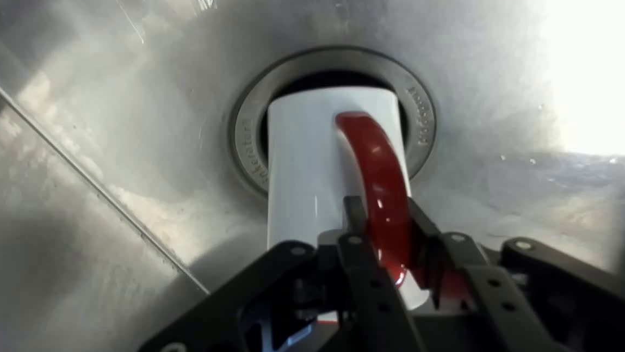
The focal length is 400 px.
**Question:** I want to know how far the surface at (206, 76) is from the mug at (304, 176).
A. 7.3 inches B. 2.7 inches C. 4.5 inches
**Answer:** B

**Question:** How far away from the viewer does the mug at (304, 176) sit?
A. 4.5 inches B. 11.4 inches C. 7.2 inches
**Answer:** C

**Question:** What's the z-distance of the surface at (526, 61) from the camera?
A. 7.6 inches B. 11.9 inches C. 18.5 inches D. 28.7 inches
**Answer:** A

**Question:** Is the surface at (93, 64) nearer the camera than the surface at (167, 332), or is it the reverse?
A. the surface at (93, 64) B. the surface at (167, 332)
**Answer:** B

**Question:** The surface at (206, 76) is how far from the camera?
A. 4.0 inches B. 7.6 inches
**Answer:** B

**Question:** Say the depth of the surface at (119, 90).
A. 12.0 inches B. 7.7 inches
**Answer:** B

